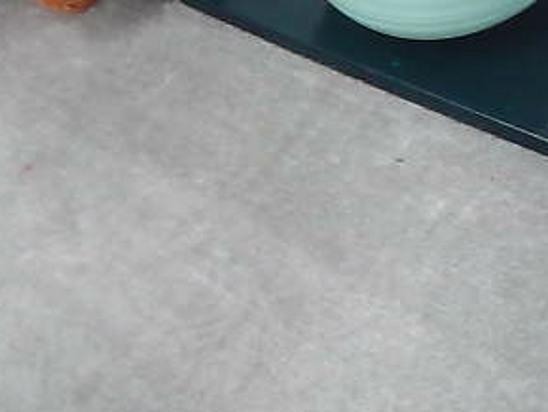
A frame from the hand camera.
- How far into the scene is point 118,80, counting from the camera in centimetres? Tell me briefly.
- Point 118,80 appears at a camera distance of 39.0 cm.
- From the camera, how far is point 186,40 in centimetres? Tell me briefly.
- The estimated depth of point 186,40 from the camera is 39.3 cm.
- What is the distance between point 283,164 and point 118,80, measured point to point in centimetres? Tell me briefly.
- The segment joining point 283,164 and point 118,80 has a length of 9.2 cm.
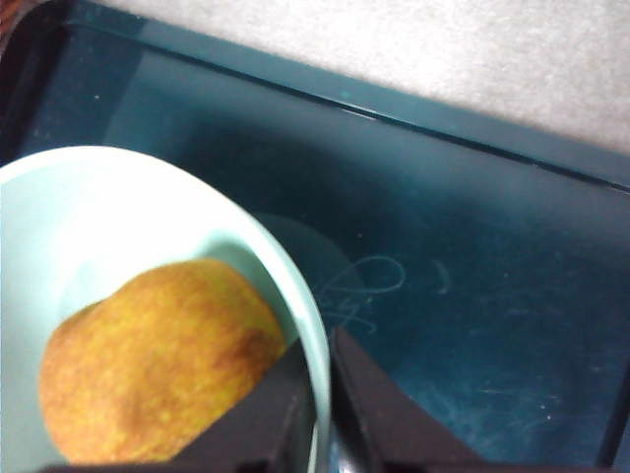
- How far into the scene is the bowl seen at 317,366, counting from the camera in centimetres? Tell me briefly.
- The bowl seen at 317,366 appears at a camera distance of 9.2 cm.
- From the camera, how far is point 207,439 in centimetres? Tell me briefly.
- The estimated depth of point 207,439 from the camera is 7.2 cm.
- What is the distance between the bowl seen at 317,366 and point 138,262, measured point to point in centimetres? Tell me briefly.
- The segment joining the bowl seen at 317,366 and point 138,262 has a length of 7.5 cm.
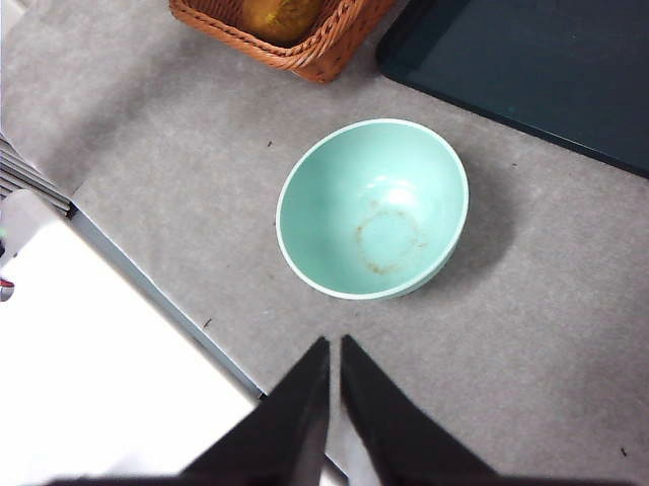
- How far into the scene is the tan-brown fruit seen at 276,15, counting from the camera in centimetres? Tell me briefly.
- The tan-brown fruit seen at 276,15 appears at a camera distance of 38.3 cm.
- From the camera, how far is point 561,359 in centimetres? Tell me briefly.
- The estimated depth of point 561,359 from the camera is 26.1 cm.
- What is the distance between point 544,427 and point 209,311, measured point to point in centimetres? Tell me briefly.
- The segment joining point 544,427 and point 209,311 has a length of 23.8 cm.
